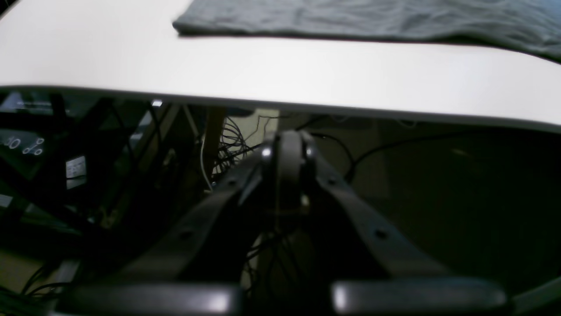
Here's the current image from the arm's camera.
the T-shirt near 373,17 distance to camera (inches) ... 8.9
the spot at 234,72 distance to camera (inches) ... 6.9
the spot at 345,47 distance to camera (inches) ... 7.8
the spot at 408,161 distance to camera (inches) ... 38.6
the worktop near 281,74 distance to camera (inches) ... 6.9
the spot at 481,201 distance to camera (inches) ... 34.2
